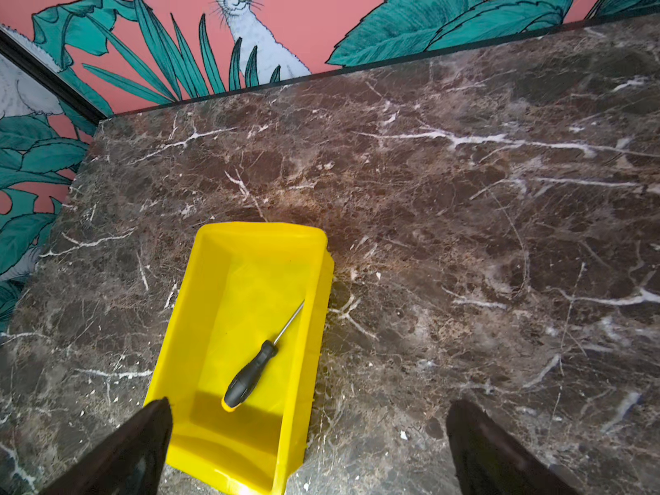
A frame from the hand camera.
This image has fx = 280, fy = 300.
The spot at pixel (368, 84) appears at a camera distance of 45.1 centimeters.
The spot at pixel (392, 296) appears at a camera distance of 33.1 centimeters.
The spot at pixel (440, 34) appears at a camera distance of 44.6 centimeters.
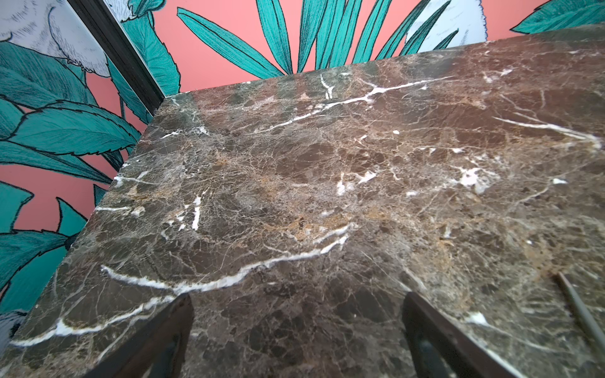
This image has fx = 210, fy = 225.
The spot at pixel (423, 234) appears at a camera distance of 17.0 centimeters.
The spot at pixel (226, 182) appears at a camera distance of 24.0 centimeters.
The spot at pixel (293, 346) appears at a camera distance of 14.0 centimeters.
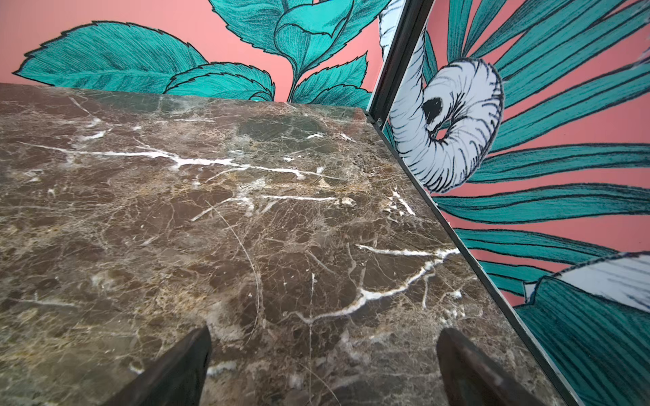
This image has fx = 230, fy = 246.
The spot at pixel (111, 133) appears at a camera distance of 25.6 centimeters.
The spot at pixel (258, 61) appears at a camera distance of 36.5 centimeters.
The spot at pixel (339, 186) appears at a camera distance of 27.4 centimeters.
